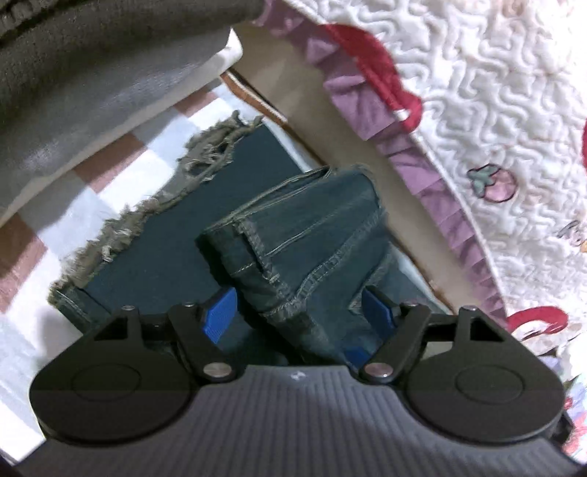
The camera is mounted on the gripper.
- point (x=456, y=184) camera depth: 33.8 centimeters
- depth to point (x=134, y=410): 4.3 centimeters
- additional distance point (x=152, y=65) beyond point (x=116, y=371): 8.7 centimeters
